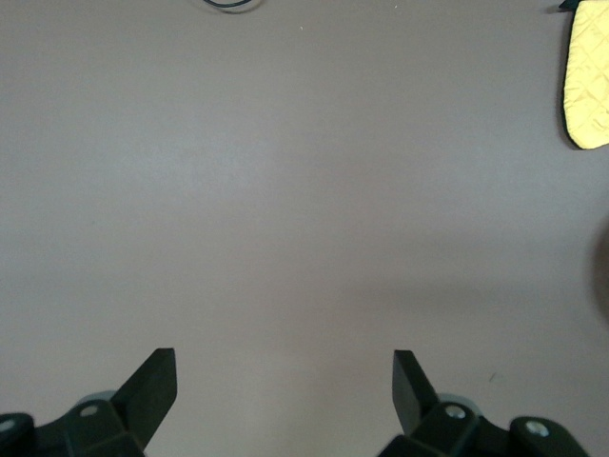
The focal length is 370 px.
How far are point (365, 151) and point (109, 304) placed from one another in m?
0.522

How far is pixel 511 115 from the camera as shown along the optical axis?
0.603 m

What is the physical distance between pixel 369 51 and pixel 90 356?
2.366 feet

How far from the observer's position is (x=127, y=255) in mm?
643

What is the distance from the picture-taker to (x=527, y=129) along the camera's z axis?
0.604m

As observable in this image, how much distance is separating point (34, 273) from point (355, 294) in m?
0.570

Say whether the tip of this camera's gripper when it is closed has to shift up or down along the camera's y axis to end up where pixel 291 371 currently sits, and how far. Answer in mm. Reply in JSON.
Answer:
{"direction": "down", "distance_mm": 186}

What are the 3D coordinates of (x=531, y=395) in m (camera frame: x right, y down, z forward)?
(0.399, 0.291, 0.652)

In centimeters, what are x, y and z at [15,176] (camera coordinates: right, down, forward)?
(-50.6, -9.7, 63.4)

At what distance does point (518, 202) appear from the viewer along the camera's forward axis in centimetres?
61.7

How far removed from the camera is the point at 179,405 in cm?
67.0

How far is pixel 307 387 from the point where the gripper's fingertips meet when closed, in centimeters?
54.1

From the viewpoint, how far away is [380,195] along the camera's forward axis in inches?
24.44

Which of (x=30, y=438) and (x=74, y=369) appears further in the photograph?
(x=74, y=369)

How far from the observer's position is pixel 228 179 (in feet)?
2.048

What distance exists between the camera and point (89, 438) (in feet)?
0.314

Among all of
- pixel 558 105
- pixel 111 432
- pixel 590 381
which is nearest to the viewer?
pixel 111 432

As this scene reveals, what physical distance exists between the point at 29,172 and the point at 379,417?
0.753 meters

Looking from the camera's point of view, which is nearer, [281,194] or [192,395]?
[281,194]

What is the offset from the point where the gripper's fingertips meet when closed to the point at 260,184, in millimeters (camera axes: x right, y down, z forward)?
(-69, -144, 459)

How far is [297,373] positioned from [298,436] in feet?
0.399

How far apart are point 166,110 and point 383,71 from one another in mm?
364

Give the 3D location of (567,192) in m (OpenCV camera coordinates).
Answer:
(0.436, -0.067, 0.613)

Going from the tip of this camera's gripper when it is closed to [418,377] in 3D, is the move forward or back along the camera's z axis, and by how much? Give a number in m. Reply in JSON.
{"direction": "back", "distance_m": 0.038}

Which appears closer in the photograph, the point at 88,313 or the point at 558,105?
the point at 558,105

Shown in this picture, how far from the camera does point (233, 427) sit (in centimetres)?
67.2

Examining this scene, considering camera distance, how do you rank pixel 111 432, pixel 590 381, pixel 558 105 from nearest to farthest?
1. pixel 111 432
2. pixel 558 105
3. pixel 590 381
